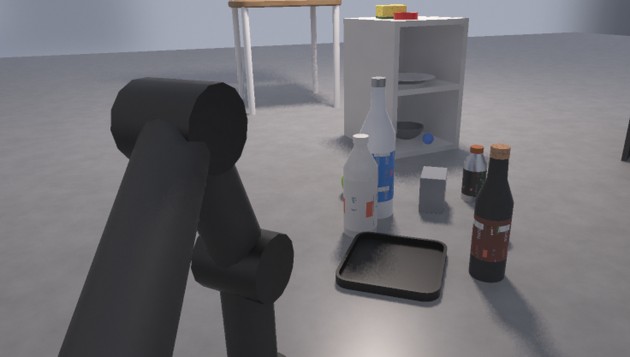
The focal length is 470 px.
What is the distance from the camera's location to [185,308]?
75.4 centimetres

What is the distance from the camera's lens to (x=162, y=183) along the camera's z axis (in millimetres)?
317

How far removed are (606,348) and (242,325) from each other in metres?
0.496

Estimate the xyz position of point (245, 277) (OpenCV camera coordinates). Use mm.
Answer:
(-69, 98, 468)

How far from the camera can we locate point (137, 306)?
10.14 inches

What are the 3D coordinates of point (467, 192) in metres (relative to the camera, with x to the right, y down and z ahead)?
(0.358, 0.032, 1.102)

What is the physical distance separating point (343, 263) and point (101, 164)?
943 millimetres

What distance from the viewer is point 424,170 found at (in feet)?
3.533

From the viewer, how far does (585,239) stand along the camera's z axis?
3.025 feet

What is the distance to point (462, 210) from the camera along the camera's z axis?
1066 millimetres

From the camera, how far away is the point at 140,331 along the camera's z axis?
0.250 m

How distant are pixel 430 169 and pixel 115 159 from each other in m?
0.978

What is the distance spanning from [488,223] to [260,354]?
43.0 centimetres

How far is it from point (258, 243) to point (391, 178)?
0.588 metres

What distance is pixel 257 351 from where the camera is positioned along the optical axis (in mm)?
522

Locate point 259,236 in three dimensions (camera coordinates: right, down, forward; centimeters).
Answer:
(-5.6, 5.9, 48.3)

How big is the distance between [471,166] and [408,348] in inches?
21.73

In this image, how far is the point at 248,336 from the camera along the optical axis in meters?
0.513
